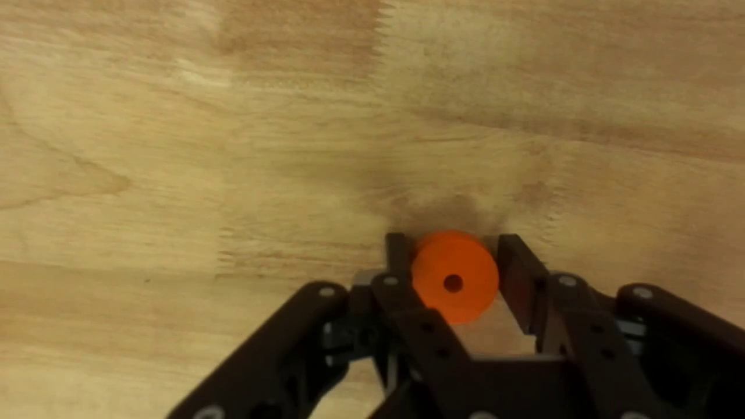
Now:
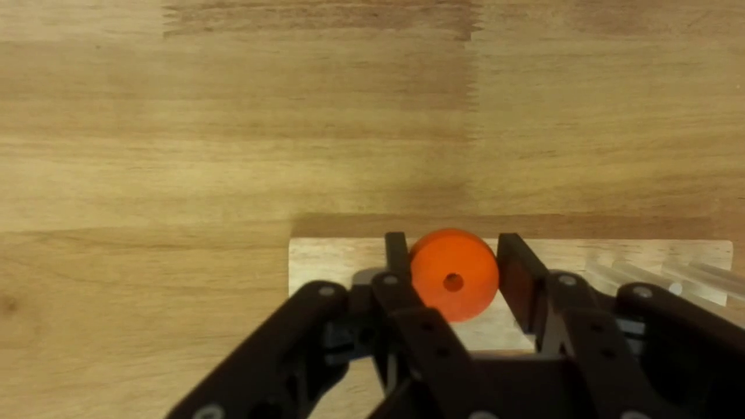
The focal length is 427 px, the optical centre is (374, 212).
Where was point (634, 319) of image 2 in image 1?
on the gripper
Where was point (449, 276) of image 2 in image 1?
moved
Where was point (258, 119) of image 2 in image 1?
hidden
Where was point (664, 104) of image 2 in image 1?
hidden
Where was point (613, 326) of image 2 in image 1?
on the gripper
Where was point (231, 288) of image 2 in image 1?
out of view
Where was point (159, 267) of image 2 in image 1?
out of view
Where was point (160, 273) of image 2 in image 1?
out of view
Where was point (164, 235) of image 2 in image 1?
out of view
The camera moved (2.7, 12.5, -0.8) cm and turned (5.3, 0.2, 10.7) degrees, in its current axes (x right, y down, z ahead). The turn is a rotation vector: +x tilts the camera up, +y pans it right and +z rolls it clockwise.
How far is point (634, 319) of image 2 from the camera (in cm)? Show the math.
Same point in image 1: it moves with the camera, so can't triangulate
Estimated depth ≈ 11.4 cm
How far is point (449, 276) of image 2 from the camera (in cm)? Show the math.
Same point in image 1: it moved, so can't triangulate
Estimated depth ≈ 17.3 cm
